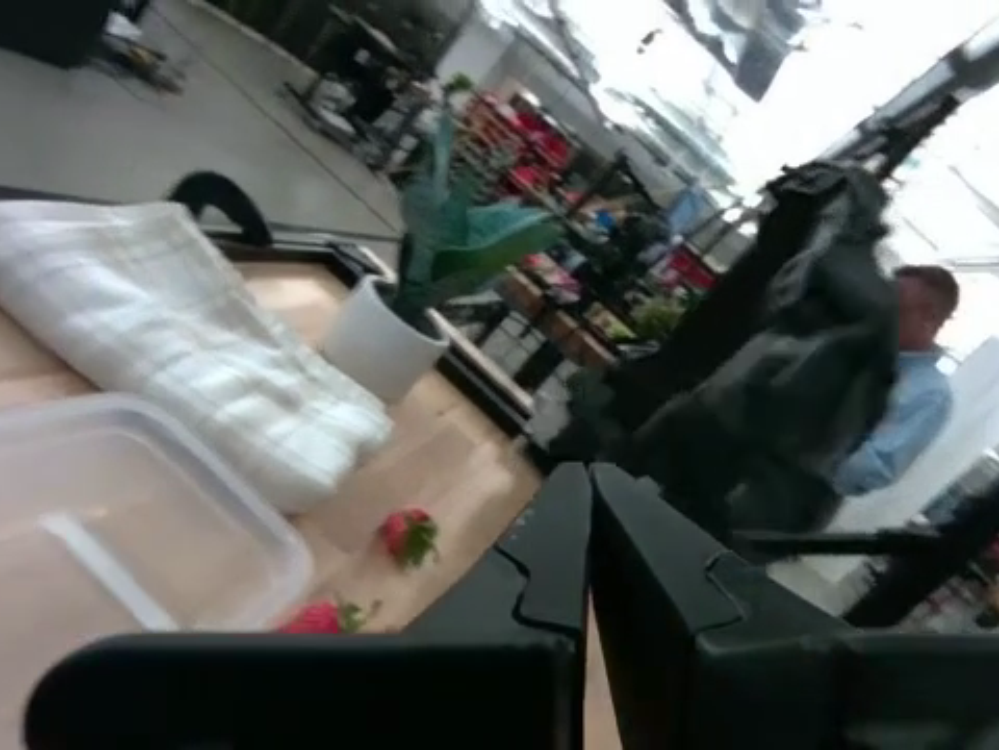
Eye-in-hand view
Question: whats the distance to the strawberry at <411, 530> from the gripper fingers
(in m) Tell me briefly.
Answer: Right now, the strawberry at <411, 530> is 0.358 m from the gripper tips.

